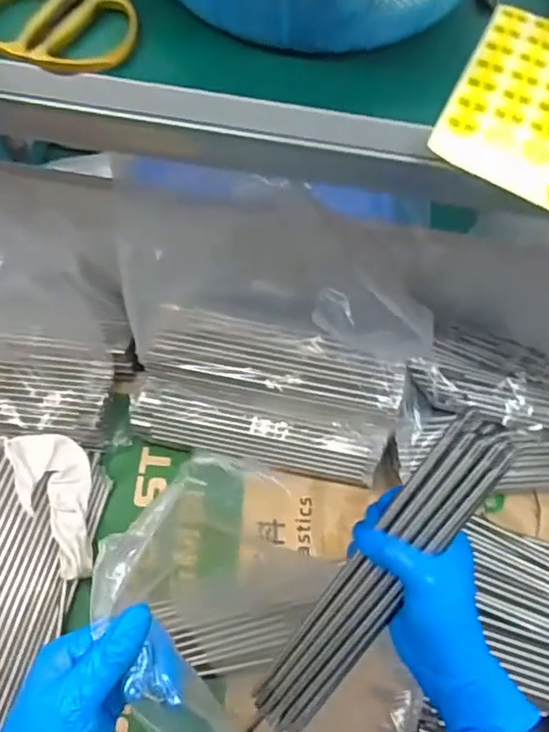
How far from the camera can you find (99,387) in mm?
651

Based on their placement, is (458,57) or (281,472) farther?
(281,472)

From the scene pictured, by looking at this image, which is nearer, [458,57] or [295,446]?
[458,57]

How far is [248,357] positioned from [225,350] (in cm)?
2.7

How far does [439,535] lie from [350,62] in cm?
31.1

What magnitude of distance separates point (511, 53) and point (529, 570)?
0.496 m

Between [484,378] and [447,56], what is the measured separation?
0.371m

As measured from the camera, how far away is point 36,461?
0.623 m

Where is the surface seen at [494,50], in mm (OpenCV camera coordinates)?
(140, -200, 374)

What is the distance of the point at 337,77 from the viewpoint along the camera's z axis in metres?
0.382

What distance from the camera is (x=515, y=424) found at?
0.646 metres

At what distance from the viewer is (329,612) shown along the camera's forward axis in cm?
40.9

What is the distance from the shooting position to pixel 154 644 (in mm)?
310

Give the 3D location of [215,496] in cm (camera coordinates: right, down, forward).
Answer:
(-6.6, 14.7, 64.3)

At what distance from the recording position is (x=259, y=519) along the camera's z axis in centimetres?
65.3

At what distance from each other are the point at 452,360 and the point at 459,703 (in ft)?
1.268

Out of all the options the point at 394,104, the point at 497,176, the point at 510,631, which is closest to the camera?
the point at 497,176

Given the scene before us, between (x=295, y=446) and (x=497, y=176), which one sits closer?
(x=497, y=176)

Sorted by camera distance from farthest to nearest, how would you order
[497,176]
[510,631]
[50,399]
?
[50,399] → [510,631] → [497,176]

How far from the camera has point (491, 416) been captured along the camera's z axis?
63.4 centimetres

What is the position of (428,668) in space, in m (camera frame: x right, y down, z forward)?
(0.098, 0.193, 0.358)

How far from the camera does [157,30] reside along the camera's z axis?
380 millimetres

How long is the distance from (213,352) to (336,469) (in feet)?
0.628
